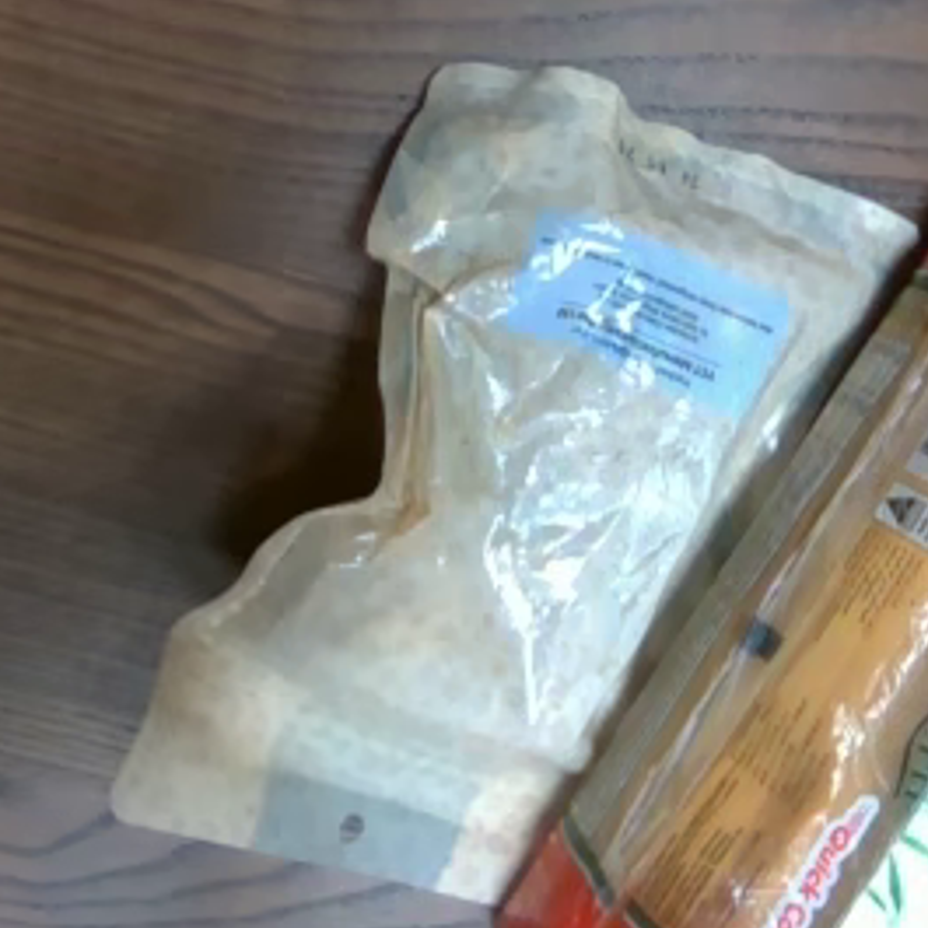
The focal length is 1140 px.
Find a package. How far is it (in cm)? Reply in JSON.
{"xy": [632, 278], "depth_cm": 28.3}
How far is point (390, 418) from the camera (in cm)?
28.4
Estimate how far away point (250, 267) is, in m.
0.318
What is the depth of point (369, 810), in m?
0.307
